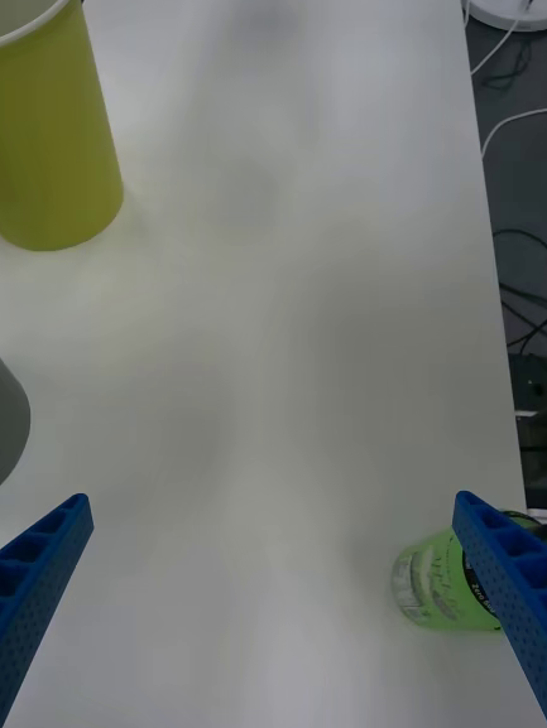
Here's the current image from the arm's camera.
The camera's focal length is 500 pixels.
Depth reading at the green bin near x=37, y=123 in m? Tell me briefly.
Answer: I'd say 0.419 m.
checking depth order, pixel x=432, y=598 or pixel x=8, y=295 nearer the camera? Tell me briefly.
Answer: Pixel x=432, y=598 is closer.
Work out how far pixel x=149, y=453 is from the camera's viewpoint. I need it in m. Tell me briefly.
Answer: 0.448 m, roughly.
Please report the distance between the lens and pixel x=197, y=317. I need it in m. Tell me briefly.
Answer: Close to 0.516 m.
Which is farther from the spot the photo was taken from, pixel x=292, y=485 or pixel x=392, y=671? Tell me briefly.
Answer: I'd go with pixel x=292, y=485.
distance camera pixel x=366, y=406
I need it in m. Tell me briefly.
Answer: It's roughly 0.469 m from the lens.
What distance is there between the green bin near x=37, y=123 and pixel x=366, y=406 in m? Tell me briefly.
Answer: Somewhere around 0.382 m.
